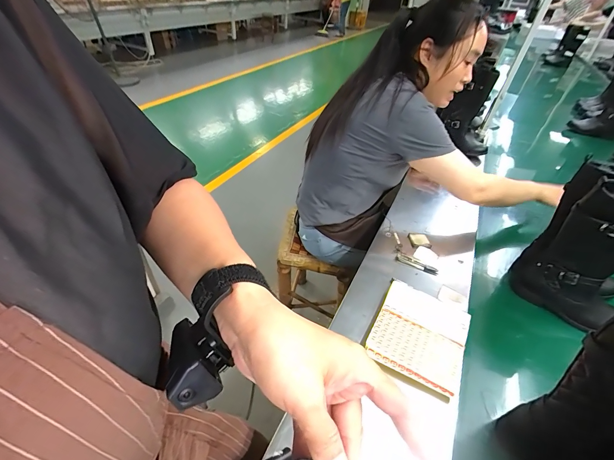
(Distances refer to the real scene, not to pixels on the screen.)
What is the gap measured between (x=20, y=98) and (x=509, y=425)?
0.681 metres

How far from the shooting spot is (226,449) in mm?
434

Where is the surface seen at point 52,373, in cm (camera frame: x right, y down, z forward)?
(-11.0, 6.2, 12.9)

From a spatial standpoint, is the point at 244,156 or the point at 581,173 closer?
the point at 581,173

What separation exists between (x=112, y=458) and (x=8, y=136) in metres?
0.178

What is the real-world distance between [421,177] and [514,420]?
760 millimetres

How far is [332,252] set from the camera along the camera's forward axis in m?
0.966

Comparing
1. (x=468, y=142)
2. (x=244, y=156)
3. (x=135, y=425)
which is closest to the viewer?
(x=135, y=425)

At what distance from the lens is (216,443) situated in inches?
15.91

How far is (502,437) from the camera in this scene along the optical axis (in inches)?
18.77

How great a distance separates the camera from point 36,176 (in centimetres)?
14.8

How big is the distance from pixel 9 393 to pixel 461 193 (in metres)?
0.878

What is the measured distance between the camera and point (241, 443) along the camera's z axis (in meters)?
0.468

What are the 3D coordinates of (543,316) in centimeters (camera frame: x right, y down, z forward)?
(54.7, 20.0, 68.9)

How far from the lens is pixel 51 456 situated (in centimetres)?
13.1

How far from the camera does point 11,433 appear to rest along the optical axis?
11.7 cm

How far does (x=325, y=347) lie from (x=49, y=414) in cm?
13.7

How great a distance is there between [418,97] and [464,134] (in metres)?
0.578

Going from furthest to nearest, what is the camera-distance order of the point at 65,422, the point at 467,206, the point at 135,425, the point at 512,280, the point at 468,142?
the point at 468,142 → the point at 467,206 → the point at 512,280 → the point at 135,425 → the point at 65,422

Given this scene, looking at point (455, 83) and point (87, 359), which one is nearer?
point (87, 359)

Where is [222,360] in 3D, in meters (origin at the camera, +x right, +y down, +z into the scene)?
(-0.063, 0.098, 0.224)

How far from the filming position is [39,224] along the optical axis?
0.468 feet

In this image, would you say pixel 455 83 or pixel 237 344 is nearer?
pixel 237 344
